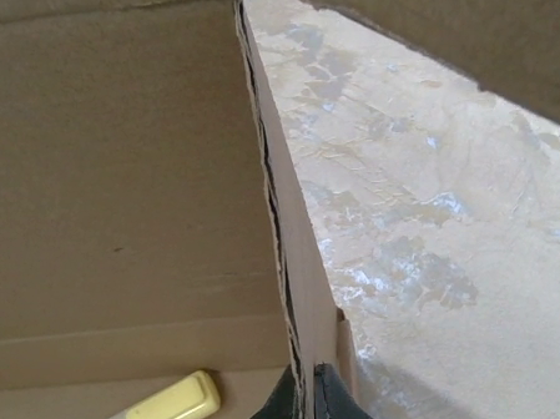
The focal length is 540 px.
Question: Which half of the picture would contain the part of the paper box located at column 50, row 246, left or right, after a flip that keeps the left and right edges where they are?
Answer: left

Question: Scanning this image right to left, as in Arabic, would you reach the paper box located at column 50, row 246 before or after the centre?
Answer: after

